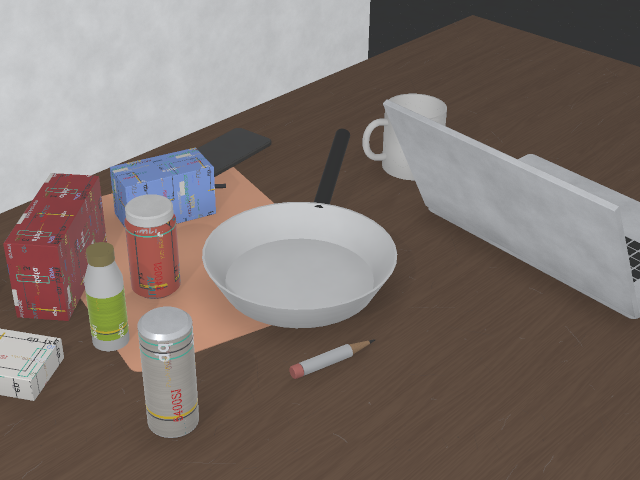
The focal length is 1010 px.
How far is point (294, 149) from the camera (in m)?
1.569
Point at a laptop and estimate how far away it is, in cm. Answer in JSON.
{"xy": [528, 209], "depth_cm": 119.1}
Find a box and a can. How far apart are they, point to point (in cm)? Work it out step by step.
Box: pixel (167, 180), depth ≈ 133.7 cm
Can: pixel (169, 371), depth ≈ 98.1 cm
Offset in the image plane ≈ 21.4 cm
Depth offset = 133.7 - 98.1 = 35.6 cm
Distance = sqrt(offset in the image plane^2 + depth offset^2) = sqrt(21.4^2 + 35.6^2) = 41.5 cm
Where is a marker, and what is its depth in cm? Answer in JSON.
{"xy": [326, 359], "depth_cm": 112.3}
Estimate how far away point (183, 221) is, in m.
1.382
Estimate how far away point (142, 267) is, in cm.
120.2
